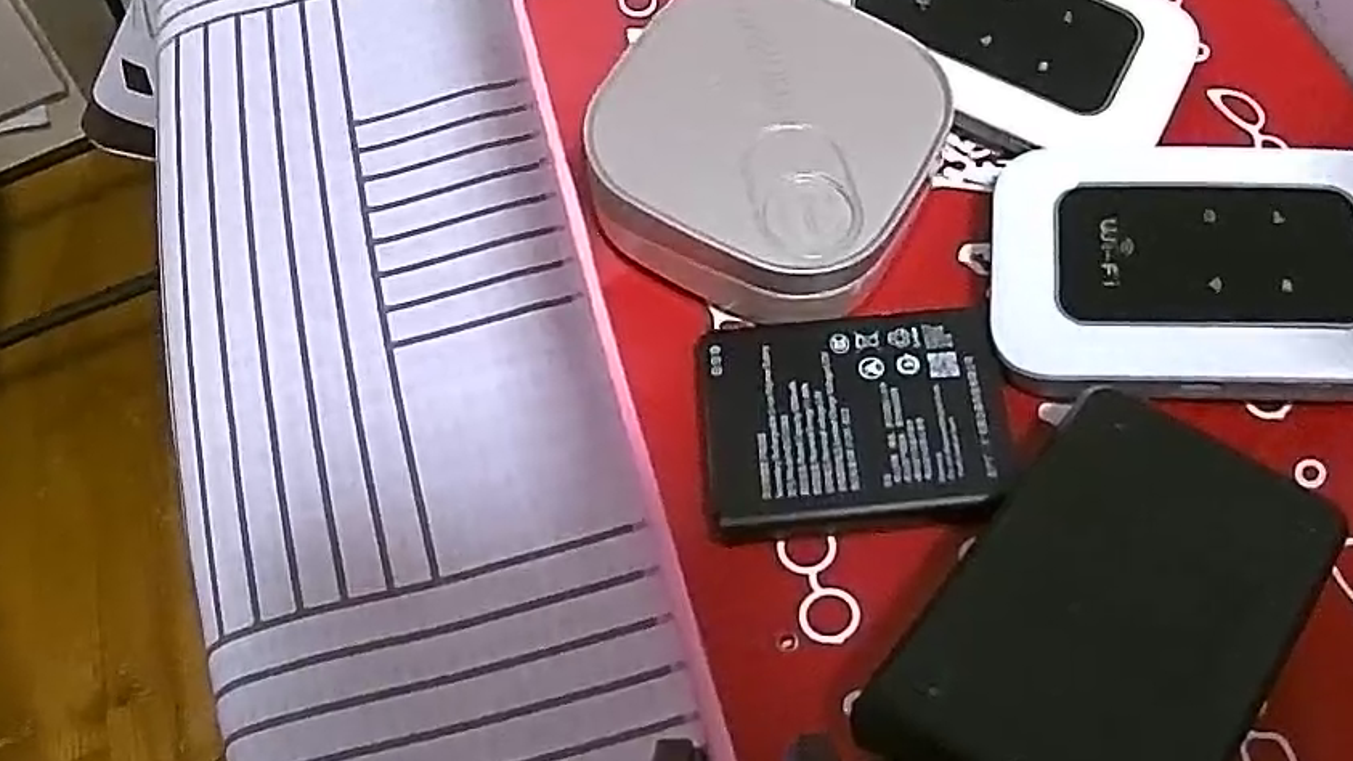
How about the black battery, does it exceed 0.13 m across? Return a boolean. False
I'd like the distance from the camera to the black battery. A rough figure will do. 0.25 m.
